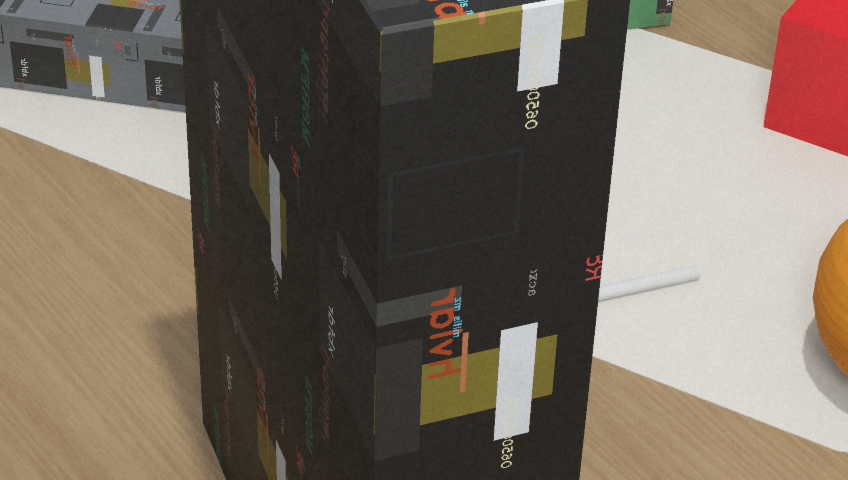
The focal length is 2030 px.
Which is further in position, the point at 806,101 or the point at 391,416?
the point at 806,101

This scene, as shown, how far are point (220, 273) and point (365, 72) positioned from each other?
215 millimetres

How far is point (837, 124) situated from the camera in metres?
0.87

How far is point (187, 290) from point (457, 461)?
0.977 feet

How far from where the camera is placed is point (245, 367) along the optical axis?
25.33 inches

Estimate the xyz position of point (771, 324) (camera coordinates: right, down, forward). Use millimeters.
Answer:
(135, 33, 791)

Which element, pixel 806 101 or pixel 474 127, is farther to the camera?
pixel 806 101

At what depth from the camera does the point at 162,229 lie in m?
0.83

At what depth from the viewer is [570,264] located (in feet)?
1.62

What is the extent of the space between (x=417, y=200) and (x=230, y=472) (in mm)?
267

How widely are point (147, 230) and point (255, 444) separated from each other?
0.20 m

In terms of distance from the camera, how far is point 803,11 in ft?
2.84

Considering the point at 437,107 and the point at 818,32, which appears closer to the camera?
the point at 437,107

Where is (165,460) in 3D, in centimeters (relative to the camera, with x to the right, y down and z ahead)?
(-9.2, 7.9, 72.5)

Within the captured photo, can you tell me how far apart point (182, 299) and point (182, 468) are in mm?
93

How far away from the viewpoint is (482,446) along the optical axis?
1.710 ft

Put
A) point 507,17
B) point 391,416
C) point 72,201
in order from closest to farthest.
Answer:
point 507,17, point 391,416, point 72,201

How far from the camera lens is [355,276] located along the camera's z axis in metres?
0.49

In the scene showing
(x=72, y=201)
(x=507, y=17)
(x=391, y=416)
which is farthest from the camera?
(x=72, y=201)

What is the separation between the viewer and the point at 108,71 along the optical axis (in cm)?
88.6

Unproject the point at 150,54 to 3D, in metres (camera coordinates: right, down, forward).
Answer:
(-0.118, -0.080, 0.876)

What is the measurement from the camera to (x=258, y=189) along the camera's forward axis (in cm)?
57.4

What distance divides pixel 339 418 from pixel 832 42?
1.292 ft
